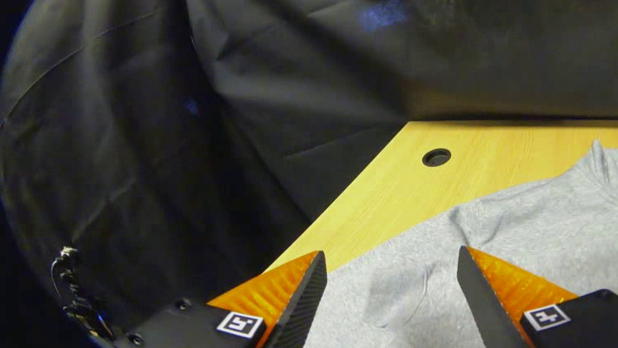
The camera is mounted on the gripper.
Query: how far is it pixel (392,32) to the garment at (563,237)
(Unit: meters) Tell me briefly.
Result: Estimated: 0.447 metres.
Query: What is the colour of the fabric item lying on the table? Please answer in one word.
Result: Grey
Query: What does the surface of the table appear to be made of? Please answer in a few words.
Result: Wood or wood-effect laminate
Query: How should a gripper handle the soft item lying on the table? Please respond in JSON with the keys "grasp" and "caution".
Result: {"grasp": "Pinch a fold or an edge of the fabric between the fingers and lift slowly.", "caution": "Avoid pulling sharply, as the fabric may stretch or bunch up."}
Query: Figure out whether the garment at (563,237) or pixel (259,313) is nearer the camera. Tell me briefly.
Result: Pixel (259,313).
